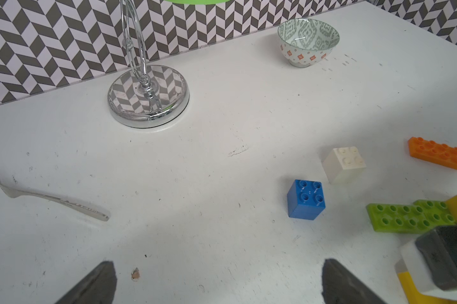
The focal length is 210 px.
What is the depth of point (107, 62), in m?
0.437
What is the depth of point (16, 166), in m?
0.316
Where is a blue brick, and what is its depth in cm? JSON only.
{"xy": [304, 196], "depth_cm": 24.9}
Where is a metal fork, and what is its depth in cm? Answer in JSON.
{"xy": [13, 194], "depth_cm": 28.5}
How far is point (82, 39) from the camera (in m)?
0.393
